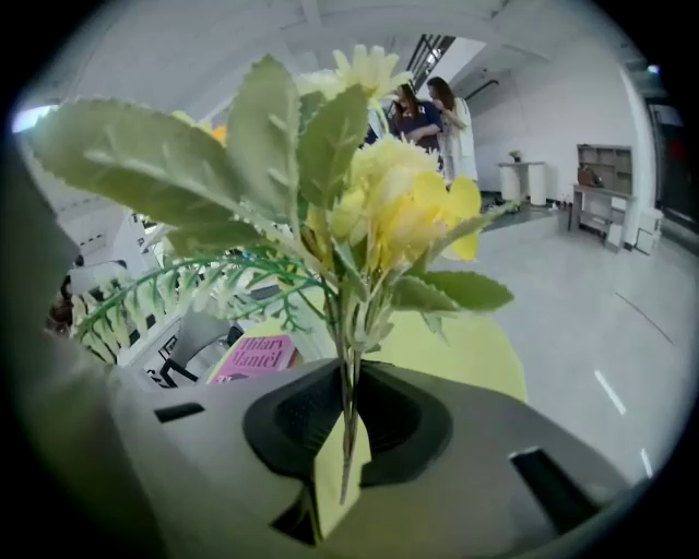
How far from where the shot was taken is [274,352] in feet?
0.940

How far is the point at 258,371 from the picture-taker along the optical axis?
25.0 centimetres

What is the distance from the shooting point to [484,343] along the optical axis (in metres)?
0.205

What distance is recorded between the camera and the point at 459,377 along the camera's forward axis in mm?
181

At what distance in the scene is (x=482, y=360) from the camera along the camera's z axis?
0.606 feet
